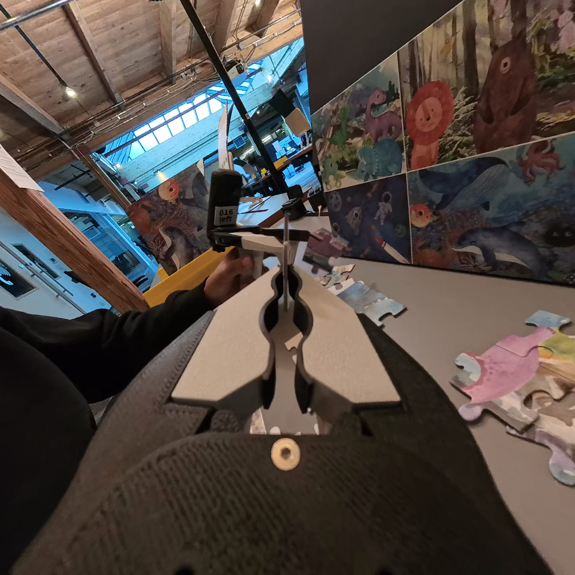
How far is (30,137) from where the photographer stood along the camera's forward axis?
174.57 inches

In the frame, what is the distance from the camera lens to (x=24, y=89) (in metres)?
3.572

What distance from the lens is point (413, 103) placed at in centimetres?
23.8

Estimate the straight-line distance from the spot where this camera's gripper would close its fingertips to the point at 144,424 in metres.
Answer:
0.111

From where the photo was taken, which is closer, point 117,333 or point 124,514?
point 124,514

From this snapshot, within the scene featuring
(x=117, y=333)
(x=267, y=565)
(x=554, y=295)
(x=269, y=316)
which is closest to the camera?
(x=267, y=565)

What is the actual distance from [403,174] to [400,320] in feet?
0.541

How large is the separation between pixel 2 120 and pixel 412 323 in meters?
6.360

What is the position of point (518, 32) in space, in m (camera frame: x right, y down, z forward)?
(0.158, -0.174, 0.164)

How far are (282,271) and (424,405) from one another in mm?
82

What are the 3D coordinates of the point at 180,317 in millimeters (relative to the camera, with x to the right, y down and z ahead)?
(-174, 49, 391)

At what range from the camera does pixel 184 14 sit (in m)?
4.007

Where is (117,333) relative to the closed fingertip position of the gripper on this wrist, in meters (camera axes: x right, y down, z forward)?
(-0.272, 0.088, 0.234)

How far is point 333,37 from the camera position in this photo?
0.332m

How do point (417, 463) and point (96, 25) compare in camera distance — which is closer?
point (417, 463)

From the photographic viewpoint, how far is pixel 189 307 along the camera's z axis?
389 mm

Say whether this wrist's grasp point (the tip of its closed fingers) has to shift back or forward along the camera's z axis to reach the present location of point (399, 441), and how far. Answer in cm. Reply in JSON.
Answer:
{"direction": "back", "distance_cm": 9.7}

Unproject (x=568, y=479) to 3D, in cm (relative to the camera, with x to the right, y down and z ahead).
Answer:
(13.8, 9.5, 11.9)

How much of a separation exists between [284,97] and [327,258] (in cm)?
282.8

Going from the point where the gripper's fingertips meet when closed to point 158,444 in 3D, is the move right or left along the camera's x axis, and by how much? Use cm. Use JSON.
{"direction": "left", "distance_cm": 2.9}

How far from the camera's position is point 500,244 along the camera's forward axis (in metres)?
0.219

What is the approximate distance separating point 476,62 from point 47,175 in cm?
714.6

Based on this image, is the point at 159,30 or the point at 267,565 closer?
the point at 267,565

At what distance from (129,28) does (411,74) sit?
18.570 ft

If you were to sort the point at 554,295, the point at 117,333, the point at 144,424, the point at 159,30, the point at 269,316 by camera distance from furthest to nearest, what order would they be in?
the point at 159,30
the point at 117,333
the point at 554,295
the point at 269,316
the point at 144,424

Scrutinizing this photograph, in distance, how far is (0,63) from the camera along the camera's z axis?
303.1 centimetres

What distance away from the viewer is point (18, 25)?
275.1cm
